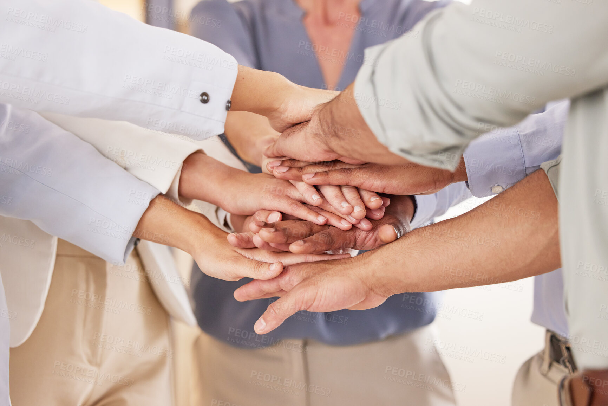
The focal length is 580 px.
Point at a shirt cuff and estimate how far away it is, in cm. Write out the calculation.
Location: (494, 162)
Edges: (475, 197), (513, 127)
Size in the image = sqrt((513 - 475)^2 + (197 - 127)^2) = 80 px
Actual size: about 10.0 cm
Depth = focal length * actual size / size in the image = 580 * 10.0 / 80 = 72.5 cm
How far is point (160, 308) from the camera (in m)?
0.943
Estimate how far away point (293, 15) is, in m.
1.035
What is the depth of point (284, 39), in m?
1.029
